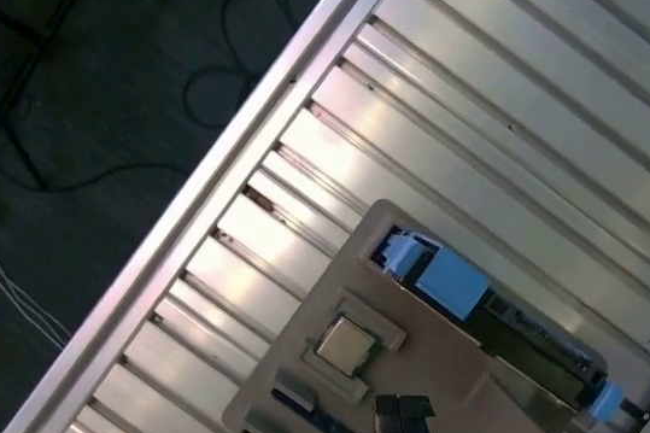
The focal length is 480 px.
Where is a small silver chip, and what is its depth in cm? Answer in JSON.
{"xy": [345, 346], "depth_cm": 34.3}
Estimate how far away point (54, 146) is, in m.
1.187
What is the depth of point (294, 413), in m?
0.330
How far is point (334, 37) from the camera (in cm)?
36.1
